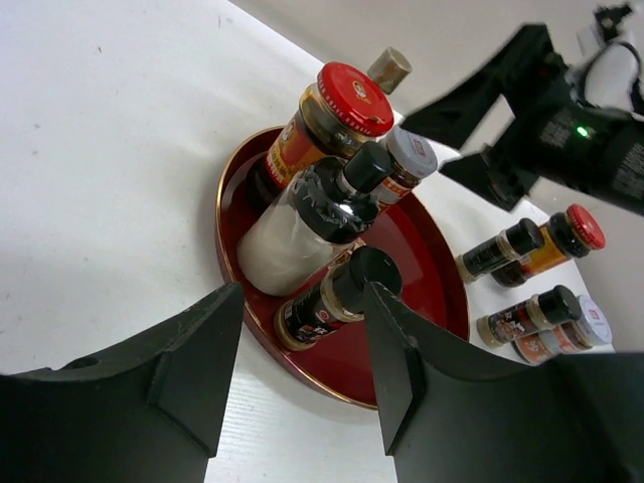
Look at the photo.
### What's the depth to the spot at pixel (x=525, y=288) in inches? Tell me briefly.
It's about 24.0 inches away.

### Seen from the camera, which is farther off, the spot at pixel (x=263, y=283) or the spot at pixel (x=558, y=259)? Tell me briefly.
The spot at pixel (x=558, y=259) is deeper.

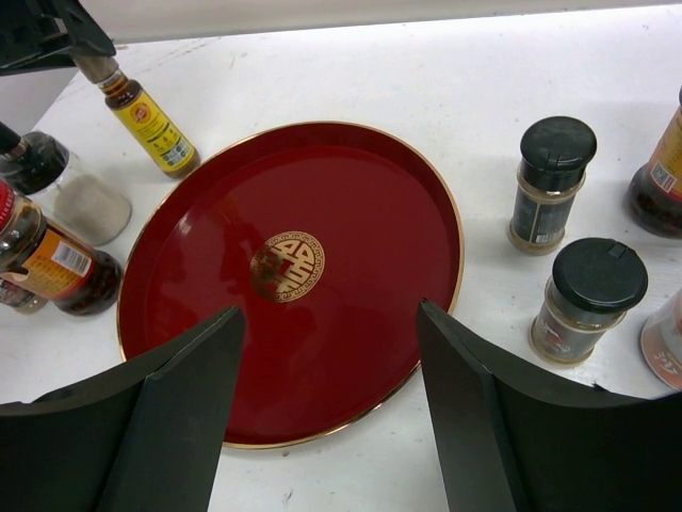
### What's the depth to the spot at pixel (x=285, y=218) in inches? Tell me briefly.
It's about 15.5 inches away.

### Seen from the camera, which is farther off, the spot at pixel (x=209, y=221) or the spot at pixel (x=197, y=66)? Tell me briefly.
The spot at pixel (x=197, y=66) is deeper.

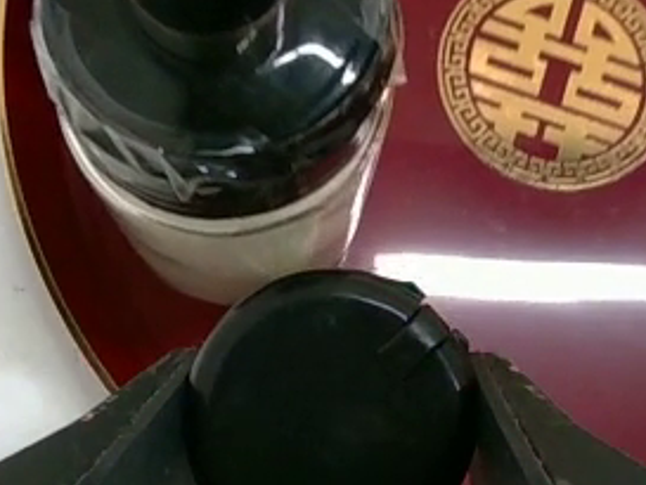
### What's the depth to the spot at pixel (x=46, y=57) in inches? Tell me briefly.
It's about 5.7 inches away.

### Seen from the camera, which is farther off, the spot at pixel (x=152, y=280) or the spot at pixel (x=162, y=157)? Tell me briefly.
The spot at pixel (x=152, y=280) is deeper.

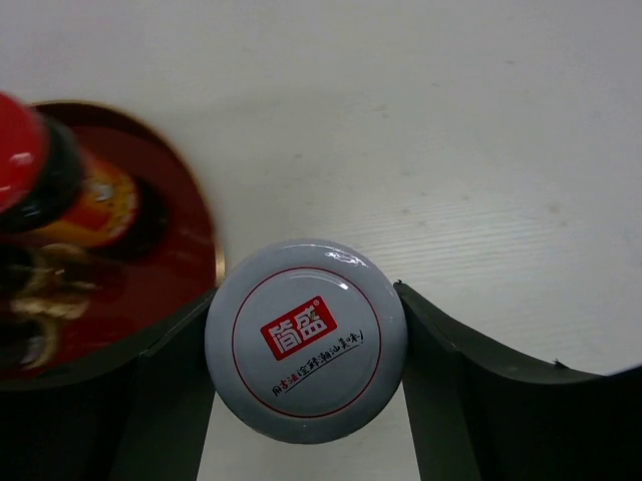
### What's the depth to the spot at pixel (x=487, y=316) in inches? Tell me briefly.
It's about 10.7 inches away.

